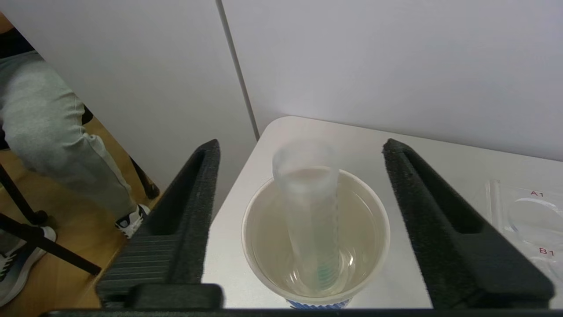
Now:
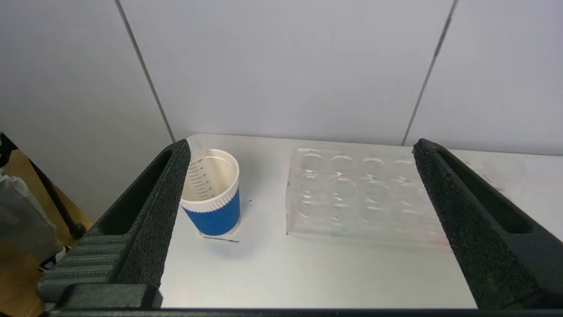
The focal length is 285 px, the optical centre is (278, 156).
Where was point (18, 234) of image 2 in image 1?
[96, 192]
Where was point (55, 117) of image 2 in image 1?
[118, 79]
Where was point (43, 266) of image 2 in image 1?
[119, 223]
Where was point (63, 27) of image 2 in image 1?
out of view
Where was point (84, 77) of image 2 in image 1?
[145, 27]
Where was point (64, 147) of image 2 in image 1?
[130, 113]
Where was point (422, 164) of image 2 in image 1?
on the gripper
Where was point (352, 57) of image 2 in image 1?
out of view
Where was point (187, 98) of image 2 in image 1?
[279, 64]
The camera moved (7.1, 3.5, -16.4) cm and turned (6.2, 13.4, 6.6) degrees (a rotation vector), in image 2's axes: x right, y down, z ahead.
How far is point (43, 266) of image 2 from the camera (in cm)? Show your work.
Match in image 1: (119, 223)
Lens distortion: small
With the camera's turn undone = (119, 223) rotated by (-6.2, -13.4, -6.6) degrees = (21, 299)
Parallax in y = 299 - 266 = 33 px
Pixels from centre = 299 - 156 = 143 px
Depth = (focal length × move down - pixels from centre × move ahead) / parallax = (285 × 3.5 - 143 × (-16.4)) / 33 = (997.5 - (-2345.2)) / 33 = 3342.7 / 33 = 101.3 cm
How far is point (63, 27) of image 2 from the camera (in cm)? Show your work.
Match in image 1: out of view, so can't triangulate
Depth by eye ≈ 42.4 cm
